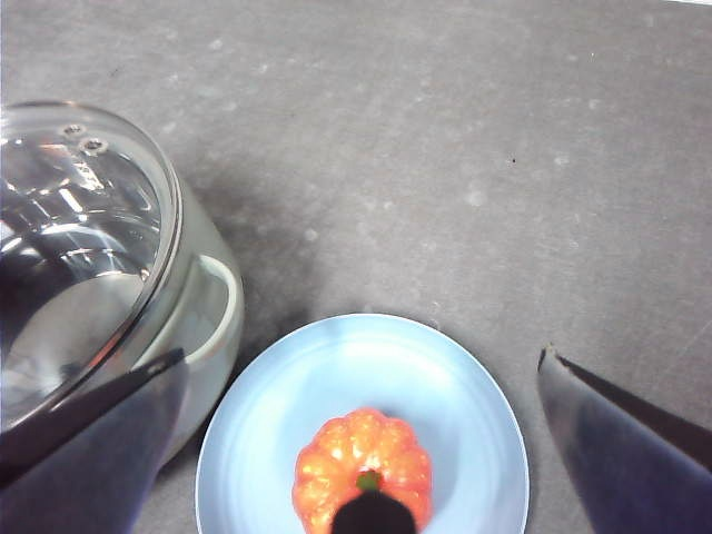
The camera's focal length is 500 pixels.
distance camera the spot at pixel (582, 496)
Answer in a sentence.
The scene depth at the spot at pixel (582, 496) is 110 millimeters.
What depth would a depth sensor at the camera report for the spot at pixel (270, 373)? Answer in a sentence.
In this image, the depth of the spot at pixel (270, 373) is roughly 348 millimeters.
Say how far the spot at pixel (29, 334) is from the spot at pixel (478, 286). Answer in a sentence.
The Euclidean distance from the spot at pixel (29, 334) to the spot at pixel (478, 286) measures 342 millimeters.
